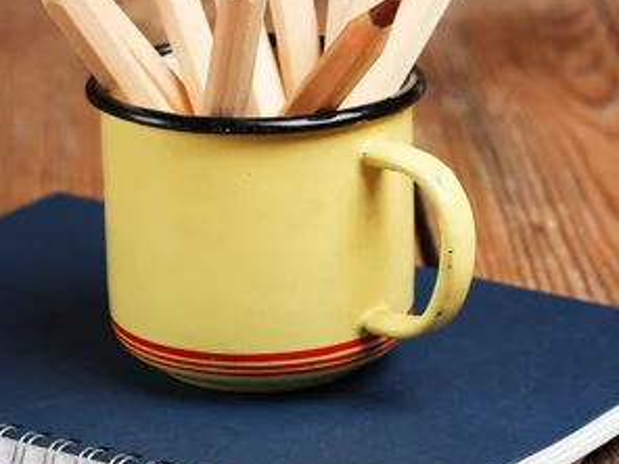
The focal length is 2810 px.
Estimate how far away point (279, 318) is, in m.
0.700
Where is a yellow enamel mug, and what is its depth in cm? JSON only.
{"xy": [272, 241], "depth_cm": 69.9}
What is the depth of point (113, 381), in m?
0.719
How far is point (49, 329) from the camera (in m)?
0.756
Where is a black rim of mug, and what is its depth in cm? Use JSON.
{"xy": [258, 122], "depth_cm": 69.2}
